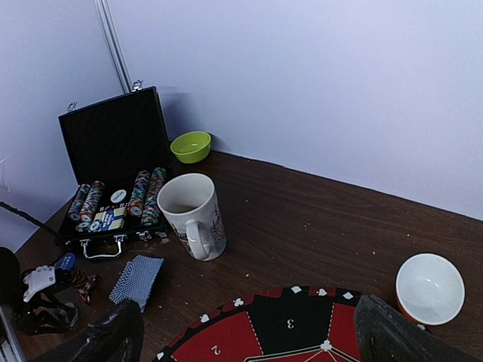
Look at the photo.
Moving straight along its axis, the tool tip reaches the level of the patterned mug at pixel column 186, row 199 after 321 mm.
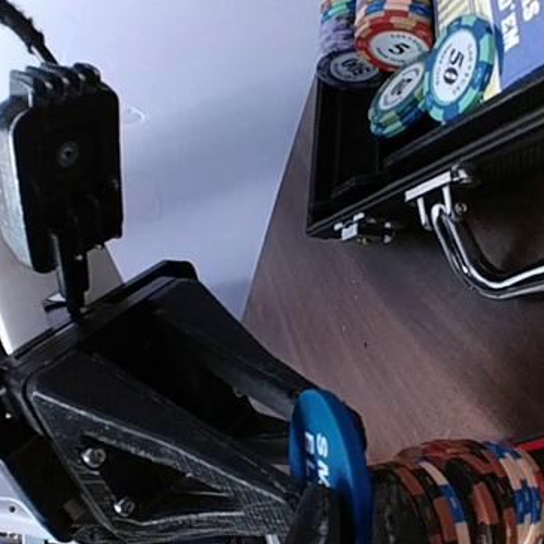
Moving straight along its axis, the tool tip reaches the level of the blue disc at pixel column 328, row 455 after 6 mm.
